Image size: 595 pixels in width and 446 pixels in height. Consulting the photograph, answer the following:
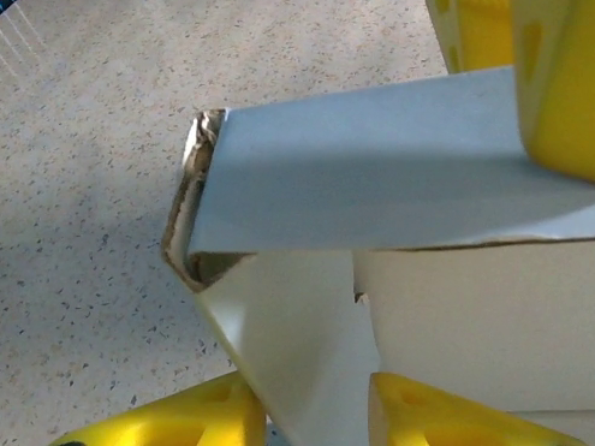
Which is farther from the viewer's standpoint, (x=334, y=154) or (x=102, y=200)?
(x=102, y=200)

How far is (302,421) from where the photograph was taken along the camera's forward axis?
89 millimetres

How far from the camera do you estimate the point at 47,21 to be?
1.434 ft

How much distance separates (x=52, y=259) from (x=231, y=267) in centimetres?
22.1

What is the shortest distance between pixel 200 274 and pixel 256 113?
0.088 ft

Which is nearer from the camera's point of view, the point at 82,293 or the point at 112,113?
the point at 82,293

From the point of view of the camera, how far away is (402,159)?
61 mm

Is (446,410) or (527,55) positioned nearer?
(527,55)

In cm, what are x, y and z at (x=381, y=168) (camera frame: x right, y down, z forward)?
(1.1, -0.7, 6.0)

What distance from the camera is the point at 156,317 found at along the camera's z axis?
210 mm

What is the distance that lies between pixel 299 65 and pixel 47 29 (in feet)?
0.879

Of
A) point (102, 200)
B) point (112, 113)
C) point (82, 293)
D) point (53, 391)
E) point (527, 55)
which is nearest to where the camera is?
point (527, 55)

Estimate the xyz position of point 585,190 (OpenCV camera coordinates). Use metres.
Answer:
(0.033, -0.004, 0.053)

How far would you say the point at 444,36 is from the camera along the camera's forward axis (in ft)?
0.273

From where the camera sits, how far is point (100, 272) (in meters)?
0.234

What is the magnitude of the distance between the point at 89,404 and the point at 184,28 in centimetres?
28.8

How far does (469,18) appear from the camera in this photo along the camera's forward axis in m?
0.072

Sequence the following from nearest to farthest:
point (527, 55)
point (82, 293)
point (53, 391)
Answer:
point (527, 55)
point (53, 391)
point (82, 293)

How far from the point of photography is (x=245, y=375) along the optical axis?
0.073m

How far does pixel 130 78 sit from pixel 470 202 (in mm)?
336

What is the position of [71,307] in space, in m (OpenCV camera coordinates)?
(-0.108, 0.040, 0.225)

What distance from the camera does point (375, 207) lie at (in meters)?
0.057

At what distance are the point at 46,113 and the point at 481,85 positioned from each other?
346mm
